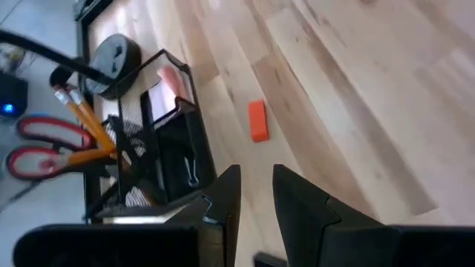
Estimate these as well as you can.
Input: Suppose you drive the end effector forward by 100 millimeters. Would you still come up short of the organizer near (160, 148)? Reply YES or NO.
Output: YES.
Input: What's the horizontal offset of the organizer near (160, 148) from the tool tip in this view? Tell me briefly.
Output: 114 millimeters left, approximately.
